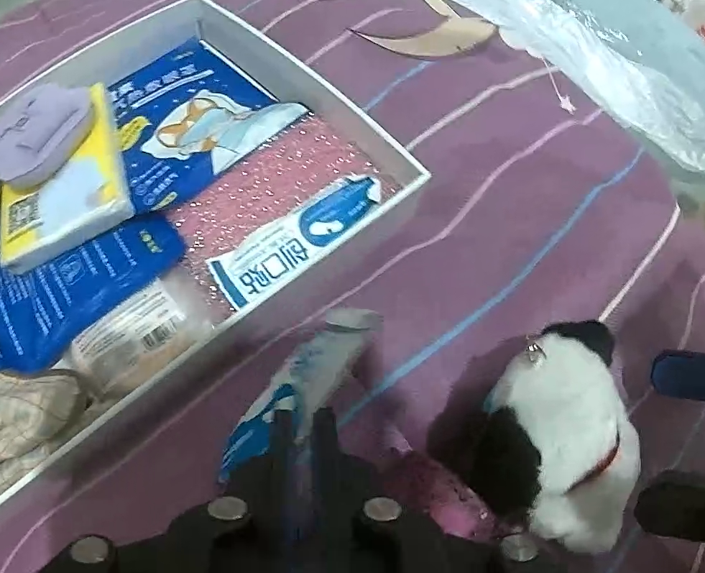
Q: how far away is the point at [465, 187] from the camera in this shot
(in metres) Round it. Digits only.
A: 0.21
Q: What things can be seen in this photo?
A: There is a white box holding blue packages, a yellow and white packet, a small purple item and a pink glittery item, plus a blue and white packet, a plush toy, a wooden crescent and clear plastic on a striped cloth, with dark gripper parts in front.
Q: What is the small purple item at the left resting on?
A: It is resting on a yellow and white packet in the white box.
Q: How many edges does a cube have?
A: A cube has twelve edges.
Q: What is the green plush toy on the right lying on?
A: The plush toy is black and white, not green; it's on a purple striped cloth.
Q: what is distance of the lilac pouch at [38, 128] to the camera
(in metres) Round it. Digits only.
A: 0.16
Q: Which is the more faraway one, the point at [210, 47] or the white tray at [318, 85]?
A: point at [210, 47]
